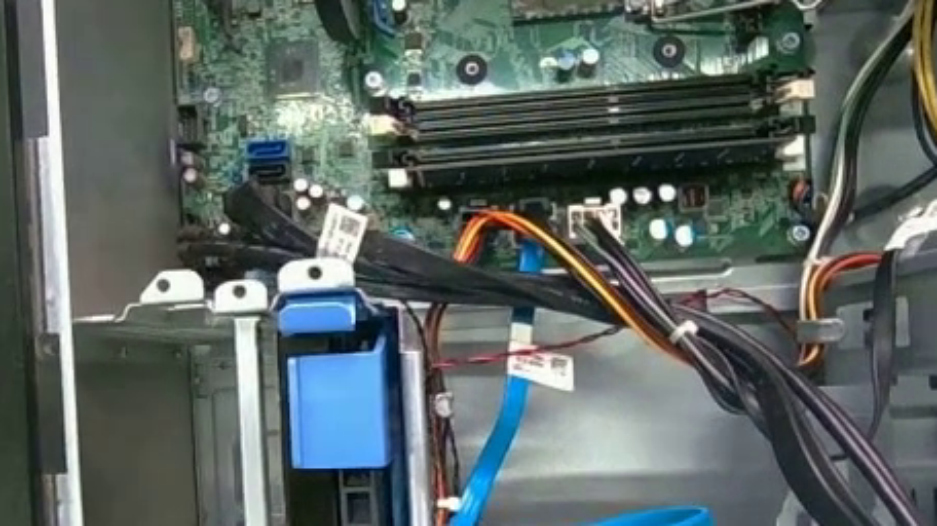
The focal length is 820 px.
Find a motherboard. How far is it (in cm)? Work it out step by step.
Location: (422, 52)
Endpoints: (177, 68), (808, 68)
Size in the image = 808 − 177 = 631 px
True size ≈ 24.6 cm
Distance = focal length × true size ÷ size in the image = 820 × 24.6 ÷ 631 = 32.0 cm
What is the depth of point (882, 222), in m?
0.31
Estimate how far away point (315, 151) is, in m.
0.33
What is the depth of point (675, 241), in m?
0.31
